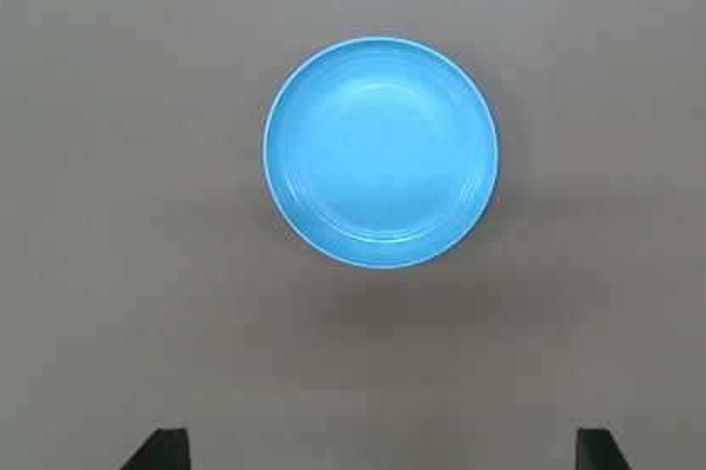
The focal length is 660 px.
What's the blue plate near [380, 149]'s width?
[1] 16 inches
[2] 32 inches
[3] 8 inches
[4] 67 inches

3

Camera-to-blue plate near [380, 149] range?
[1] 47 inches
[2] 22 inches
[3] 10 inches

2

